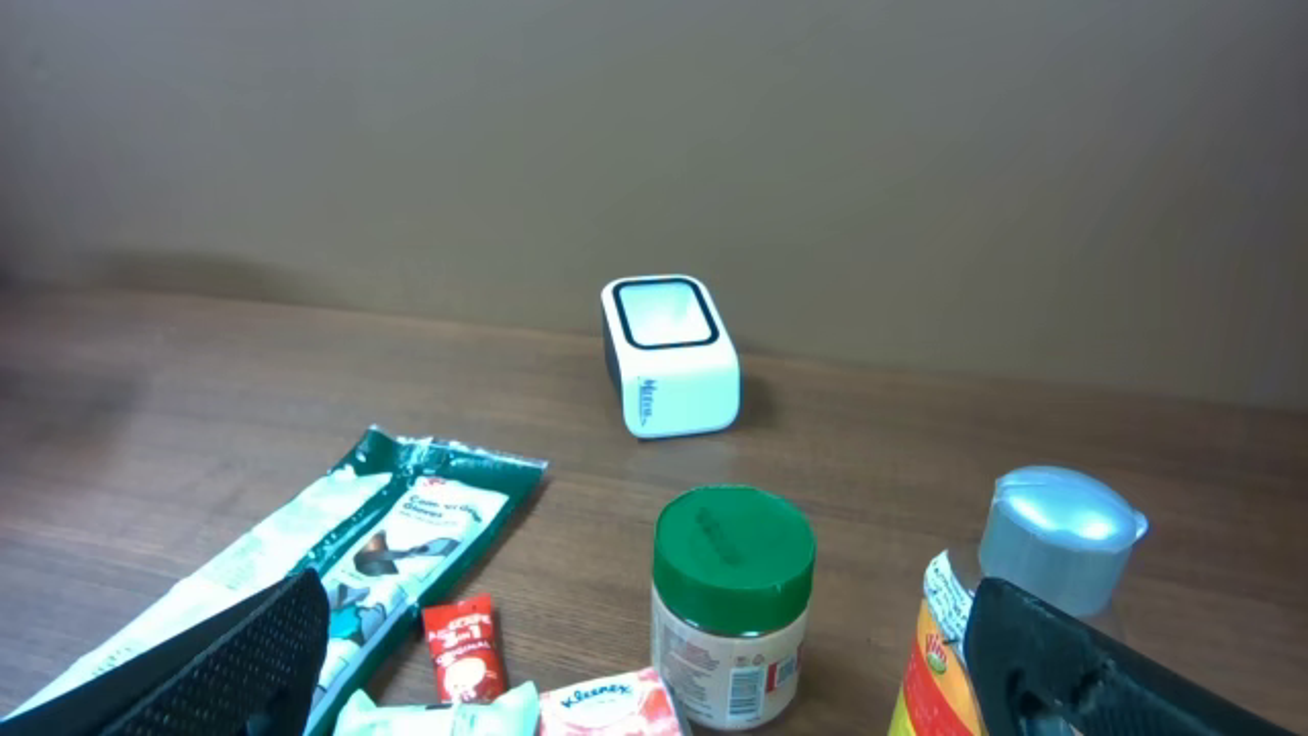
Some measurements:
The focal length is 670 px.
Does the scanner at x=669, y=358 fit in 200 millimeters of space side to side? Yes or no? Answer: Yes
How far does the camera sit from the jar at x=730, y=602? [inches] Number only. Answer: 9.7
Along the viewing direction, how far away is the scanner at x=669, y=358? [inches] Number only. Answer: 19.2
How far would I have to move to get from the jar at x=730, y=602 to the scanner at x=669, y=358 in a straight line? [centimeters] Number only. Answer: 26.0
